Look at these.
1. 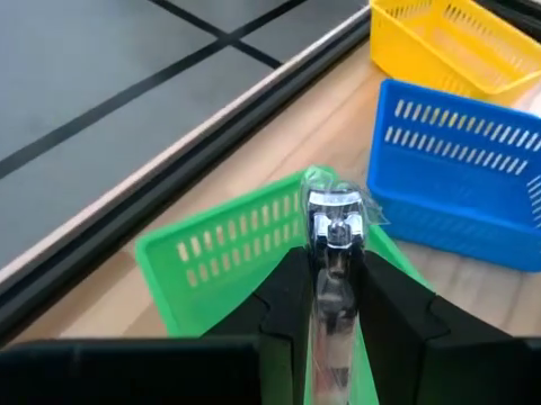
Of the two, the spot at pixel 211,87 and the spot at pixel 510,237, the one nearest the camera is the spot at pixel 510,237.
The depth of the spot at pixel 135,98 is 155 cm.
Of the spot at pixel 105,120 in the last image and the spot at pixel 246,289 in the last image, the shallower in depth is the spot at pixel 246,289 in the last image.
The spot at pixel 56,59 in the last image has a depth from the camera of 166 cm.
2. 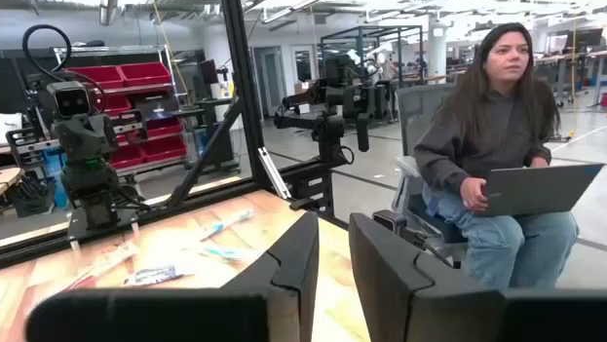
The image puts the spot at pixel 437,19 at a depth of 468 cm.
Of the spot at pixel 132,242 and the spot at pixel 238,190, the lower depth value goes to the spot at pixel 132,242.
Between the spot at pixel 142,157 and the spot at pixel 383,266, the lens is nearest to the spot at pixel 383,266.
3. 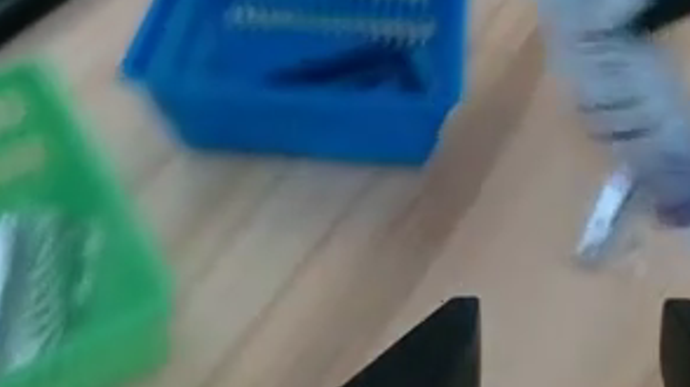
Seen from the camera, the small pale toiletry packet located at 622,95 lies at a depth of 16 cm.
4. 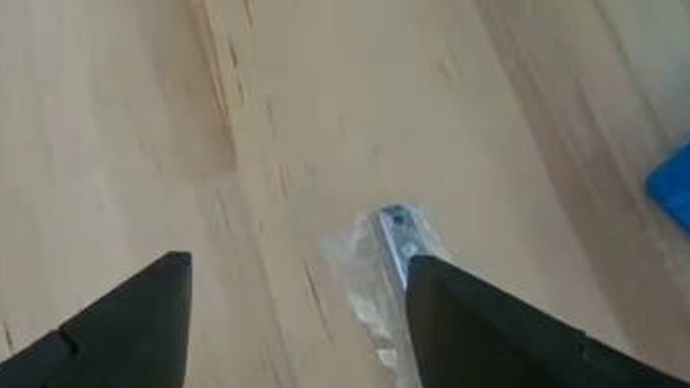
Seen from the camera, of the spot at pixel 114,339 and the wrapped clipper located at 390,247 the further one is the wrapped clipper located at 390,247.
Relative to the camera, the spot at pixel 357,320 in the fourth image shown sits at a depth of 22 cm.
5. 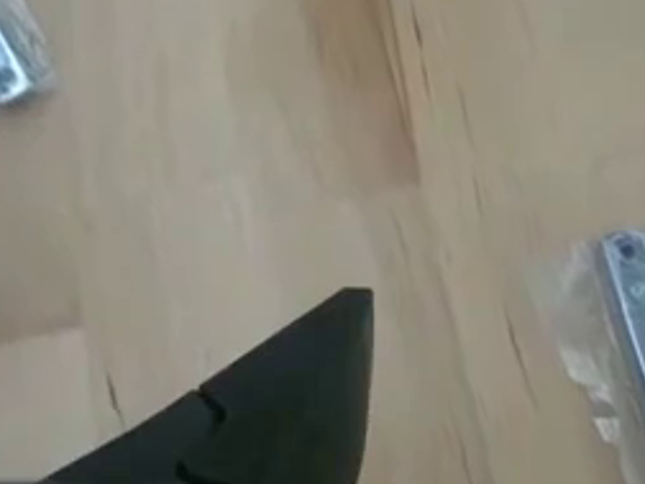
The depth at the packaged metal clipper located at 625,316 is 21 cm.
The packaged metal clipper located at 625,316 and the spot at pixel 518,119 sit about 6 cm from each other.
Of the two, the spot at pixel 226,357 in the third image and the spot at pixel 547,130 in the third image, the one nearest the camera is the spot at pixel 226,357 in the third image.
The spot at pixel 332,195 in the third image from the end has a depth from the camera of 38 cm.
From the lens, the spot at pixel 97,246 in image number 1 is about 21 cm away.
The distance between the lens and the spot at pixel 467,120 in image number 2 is 103 cm.
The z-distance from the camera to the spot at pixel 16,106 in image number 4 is 22 cm.
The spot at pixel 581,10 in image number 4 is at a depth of 27 cm.
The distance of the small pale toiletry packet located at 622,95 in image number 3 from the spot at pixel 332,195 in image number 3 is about 23 cm.
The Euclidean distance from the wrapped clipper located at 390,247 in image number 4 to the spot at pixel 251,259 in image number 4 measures 5 cm.
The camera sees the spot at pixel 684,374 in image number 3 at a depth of 9 cm.
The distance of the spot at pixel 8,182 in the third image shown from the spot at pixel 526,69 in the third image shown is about 27 cm.
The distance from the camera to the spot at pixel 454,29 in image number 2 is 473 cm.
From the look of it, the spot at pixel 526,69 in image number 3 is 43 cm from the camera.
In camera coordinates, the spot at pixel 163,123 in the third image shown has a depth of 42 cm.
